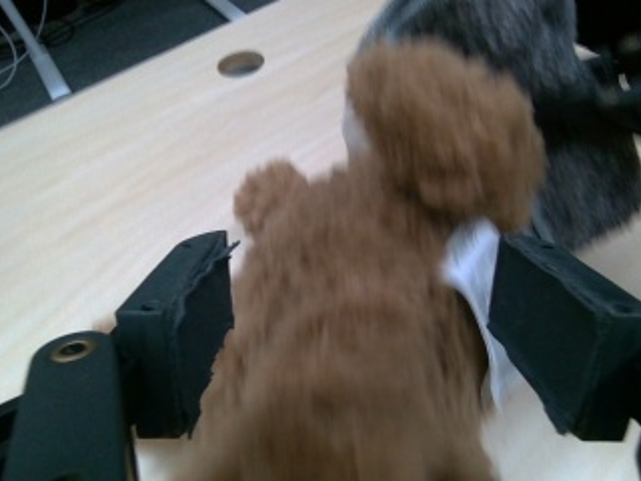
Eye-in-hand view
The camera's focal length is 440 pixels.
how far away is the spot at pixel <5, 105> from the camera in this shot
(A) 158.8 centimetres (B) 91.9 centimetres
A
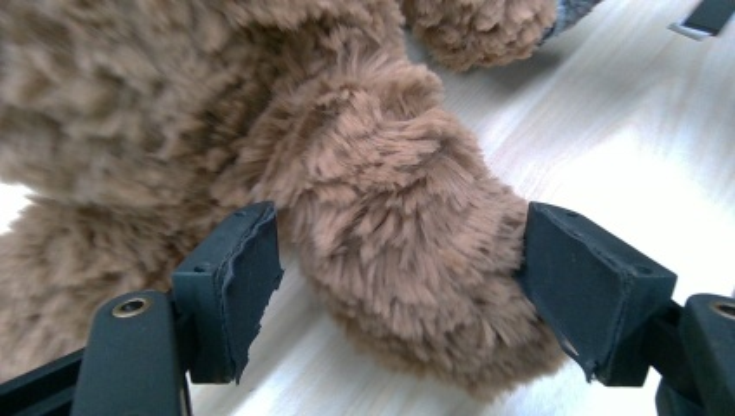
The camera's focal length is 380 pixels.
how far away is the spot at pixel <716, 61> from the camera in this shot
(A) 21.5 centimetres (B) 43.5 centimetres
A
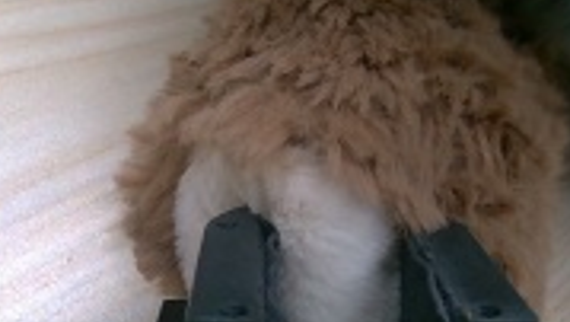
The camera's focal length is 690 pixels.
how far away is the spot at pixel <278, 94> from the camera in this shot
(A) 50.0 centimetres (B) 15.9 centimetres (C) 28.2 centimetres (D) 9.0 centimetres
D
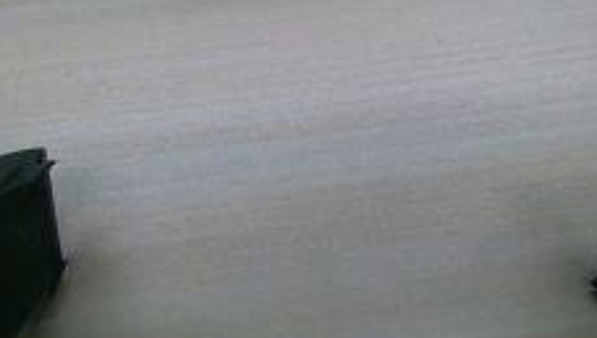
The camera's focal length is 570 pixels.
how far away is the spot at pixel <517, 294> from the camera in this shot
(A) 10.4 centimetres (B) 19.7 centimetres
A
